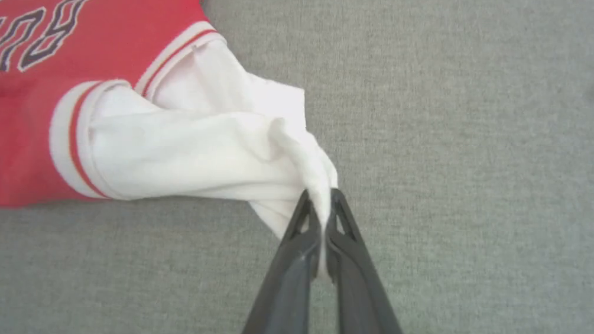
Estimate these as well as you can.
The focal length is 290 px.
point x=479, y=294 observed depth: 119mm
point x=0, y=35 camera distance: 178mm
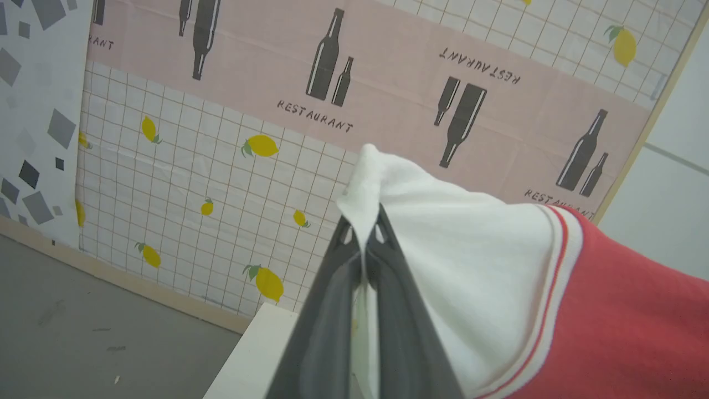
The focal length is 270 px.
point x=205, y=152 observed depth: 651mm
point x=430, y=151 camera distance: 618mm
